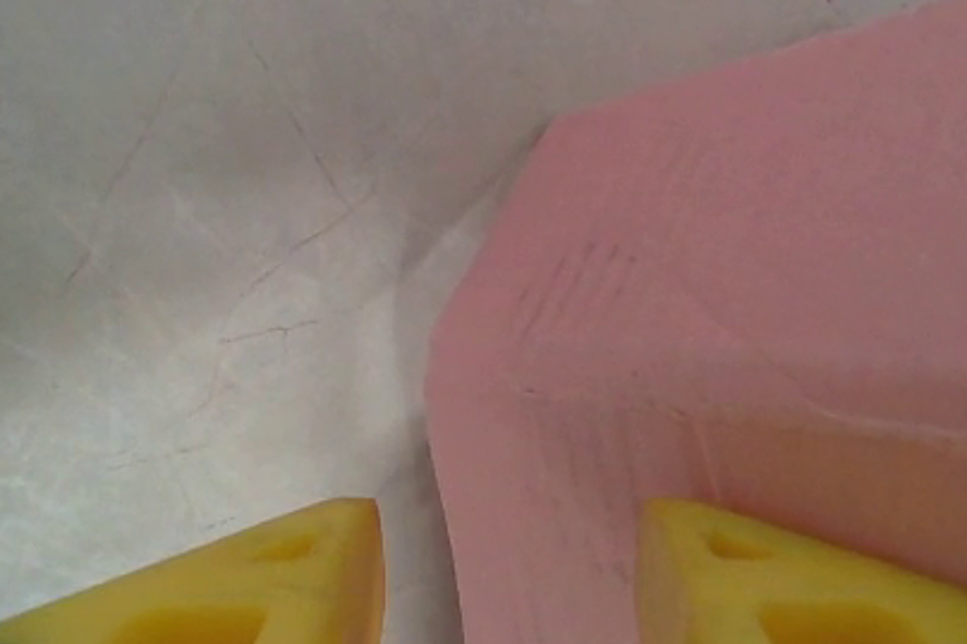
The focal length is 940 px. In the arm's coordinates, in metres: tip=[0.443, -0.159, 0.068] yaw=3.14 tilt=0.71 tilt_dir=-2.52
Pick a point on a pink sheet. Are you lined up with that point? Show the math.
Pink sheet: pixel (910, 288)
Spot straight below the gripper: (317, 433)
Gap right in the picture ≈ 0.019 m
Gap up in the picture ≈ 0.028 m
Picture right, in the arm's axes = (cos(yaw), sin(yaw)) = (cos(3.14), sin(3.14)) = (-1.000, 0.002)
Picture up, in the arm's axes = (-sin(yaw), cos(yaw)) = (-0.002, -1.000)
Move = gap right × picture right + gap up × picture up = 0.019 × (-1.000, 0.002) + 0.028 × (-0.002, -1.000) = (-0.019, -0.028) m
New position = tip + move = (0.443, -0.159) + (-0.019, -0.028) = (0.424, -0.187) m
Length of the move = √((-0.019)² + (-0.028)²) = 0.034 m
Lined up (within 0.02 m)? 0.034 ≥ 0.02, so no
